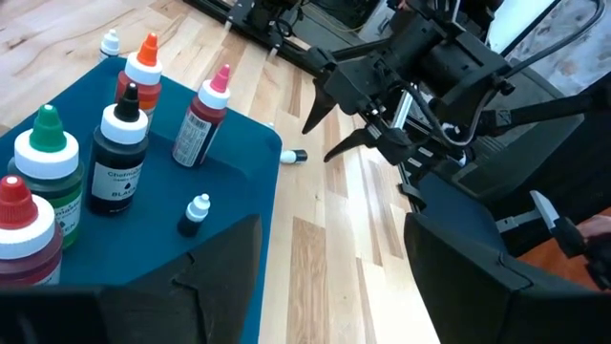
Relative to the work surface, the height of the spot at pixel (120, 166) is 6.5 centimetres.
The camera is 25.4 centimetres above the work surface.
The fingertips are 18.5 centimetres off the work surface.
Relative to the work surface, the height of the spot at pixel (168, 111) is 3.4 centimetres.
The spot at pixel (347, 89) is 15.0 centimetres above the work surface.
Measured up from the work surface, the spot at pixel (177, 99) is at 5.3 centimetres.
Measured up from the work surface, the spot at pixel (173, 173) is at 0.0 centimetres.
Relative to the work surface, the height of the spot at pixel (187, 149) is 2.7 centimetres.
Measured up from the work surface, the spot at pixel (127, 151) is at 7.9 centimetres.
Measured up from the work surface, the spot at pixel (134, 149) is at 8.0 centimetres.
